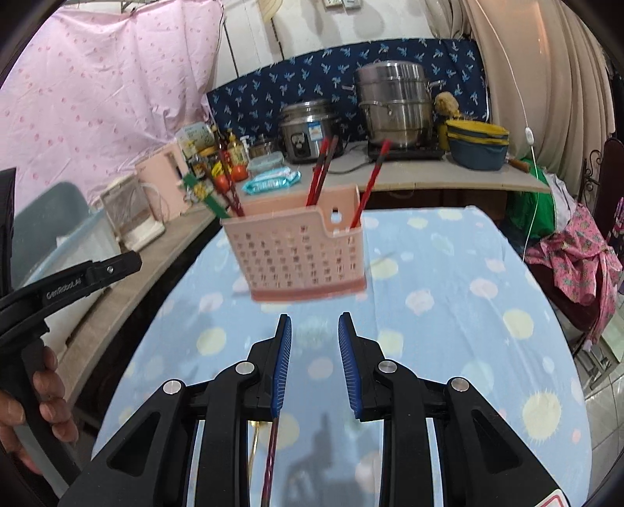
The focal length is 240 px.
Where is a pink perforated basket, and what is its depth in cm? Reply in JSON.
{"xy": [295, 252], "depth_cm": 32.3}
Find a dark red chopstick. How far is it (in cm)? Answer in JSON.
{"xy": [386, 145], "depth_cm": 28.6}
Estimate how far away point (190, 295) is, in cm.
42.7
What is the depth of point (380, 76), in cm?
60.5
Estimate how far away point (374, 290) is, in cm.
35.6
